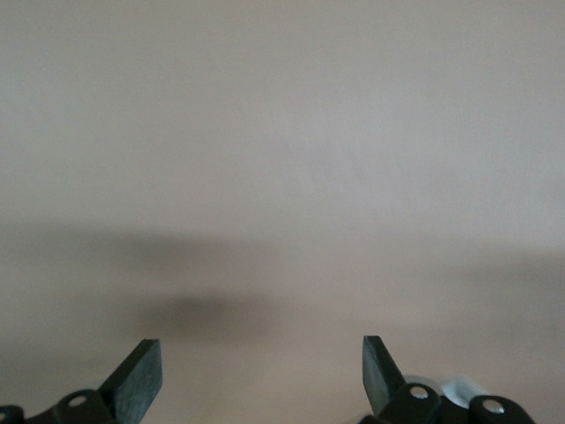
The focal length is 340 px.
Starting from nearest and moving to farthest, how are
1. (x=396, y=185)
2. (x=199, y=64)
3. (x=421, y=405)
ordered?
1. (x=421, y=405)
2. (x=199, y=64)
3. (x=396, y=185)

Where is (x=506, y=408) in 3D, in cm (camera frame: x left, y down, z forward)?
(-6.0, 5.3, 9.3)

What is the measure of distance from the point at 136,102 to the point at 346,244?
0.731 feet

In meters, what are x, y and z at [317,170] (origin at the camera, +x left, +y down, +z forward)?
(-0.029, -0.041, 0.310)

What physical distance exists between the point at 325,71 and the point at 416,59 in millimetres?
85

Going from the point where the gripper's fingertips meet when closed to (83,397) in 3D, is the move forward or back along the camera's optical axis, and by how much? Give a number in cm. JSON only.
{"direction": "back", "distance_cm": 6.0}

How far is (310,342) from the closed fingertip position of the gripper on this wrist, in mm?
173

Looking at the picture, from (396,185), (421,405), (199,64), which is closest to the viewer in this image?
(421,405)

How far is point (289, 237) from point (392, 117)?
14.4cm

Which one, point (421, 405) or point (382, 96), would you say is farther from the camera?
point (382, 96)

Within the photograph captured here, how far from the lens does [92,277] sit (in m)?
0.298

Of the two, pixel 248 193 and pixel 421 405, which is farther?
pixel 248 193

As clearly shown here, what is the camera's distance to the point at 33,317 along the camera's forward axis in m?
0.296

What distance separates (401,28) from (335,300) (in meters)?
0.256

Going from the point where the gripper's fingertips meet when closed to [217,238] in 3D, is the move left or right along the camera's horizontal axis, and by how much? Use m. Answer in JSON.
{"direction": "left", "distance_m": 0.050}

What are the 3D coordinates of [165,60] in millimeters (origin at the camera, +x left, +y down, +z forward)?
(102, -132, 289)

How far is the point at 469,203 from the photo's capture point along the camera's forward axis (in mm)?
326

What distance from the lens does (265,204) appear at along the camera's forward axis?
0.308m

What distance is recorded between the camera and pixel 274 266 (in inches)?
12.35

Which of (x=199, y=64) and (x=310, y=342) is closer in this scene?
(x=199, y=64)

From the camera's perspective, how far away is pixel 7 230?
288mm

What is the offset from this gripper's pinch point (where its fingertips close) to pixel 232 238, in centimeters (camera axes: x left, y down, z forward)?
(3.7, -4.2, 14.3)

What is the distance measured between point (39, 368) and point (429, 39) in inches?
18.03

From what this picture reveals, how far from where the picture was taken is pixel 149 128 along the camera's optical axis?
293mm

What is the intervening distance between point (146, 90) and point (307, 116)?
14.0cm

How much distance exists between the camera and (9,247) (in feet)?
0.949

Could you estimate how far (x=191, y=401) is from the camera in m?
0.317
